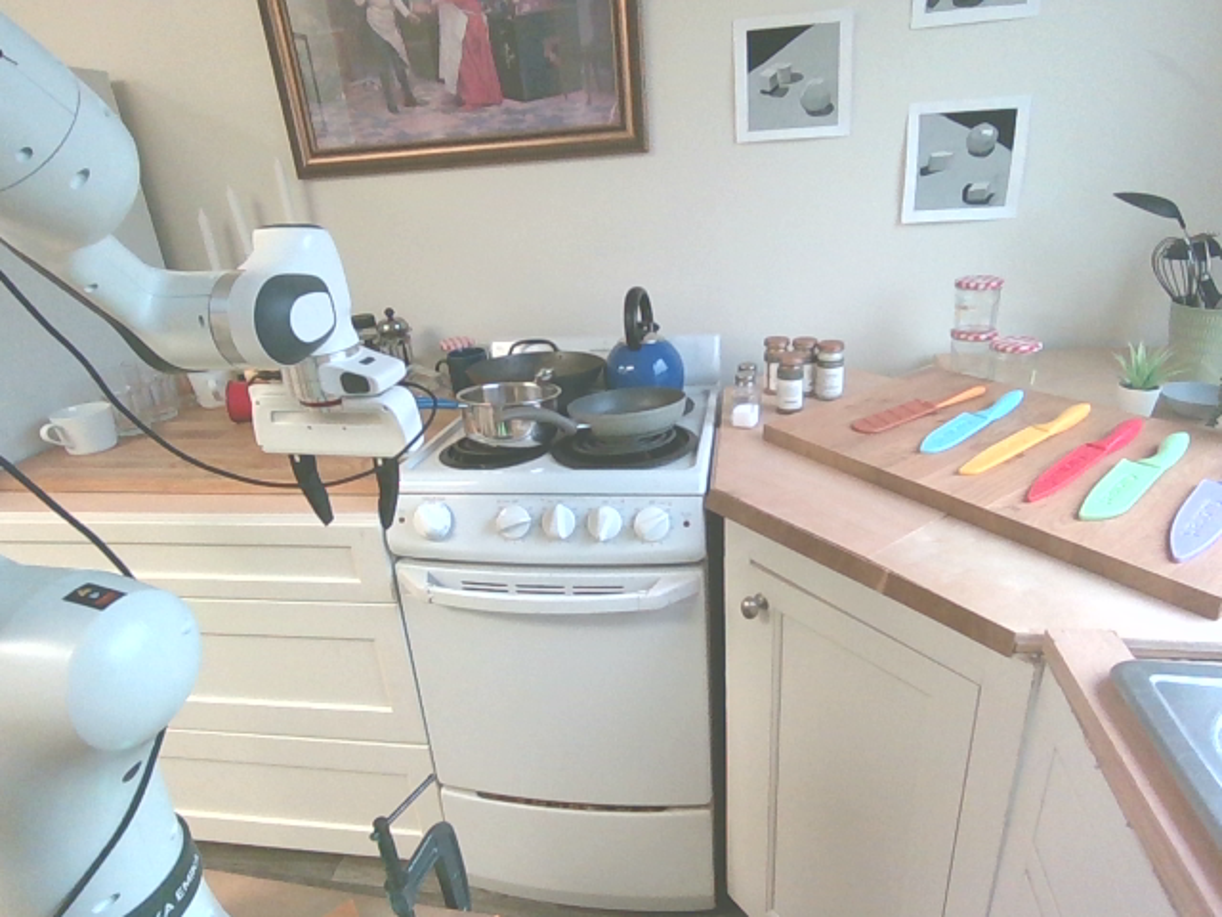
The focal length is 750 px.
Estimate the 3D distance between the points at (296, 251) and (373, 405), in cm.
17.3
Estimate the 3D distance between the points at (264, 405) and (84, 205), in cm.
38.1
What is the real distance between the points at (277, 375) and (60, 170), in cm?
39.0
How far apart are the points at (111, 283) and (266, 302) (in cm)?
12.2
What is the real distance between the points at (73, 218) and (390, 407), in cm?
34.8
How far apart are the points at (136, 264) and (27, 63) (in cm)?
25.8
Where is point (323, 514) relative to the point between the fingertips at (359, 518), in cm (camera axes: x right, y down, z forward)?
-4.3, -0.5, -0.3
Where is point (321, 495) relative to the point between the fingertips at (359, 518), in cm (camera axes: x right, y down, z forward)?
-4.4, -2.8, -0.8
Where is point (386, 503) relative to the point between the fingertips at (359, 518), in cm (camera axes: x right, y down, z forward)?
4.4, -2.1, -3.6
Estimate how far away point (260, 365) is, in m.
0.713
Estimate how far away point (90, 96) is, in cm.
48.8
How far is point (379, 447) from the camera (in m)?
0.840
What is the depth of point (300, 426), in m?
0.857
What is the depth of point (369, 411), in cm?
82.7
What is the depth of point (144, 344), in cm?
70.4
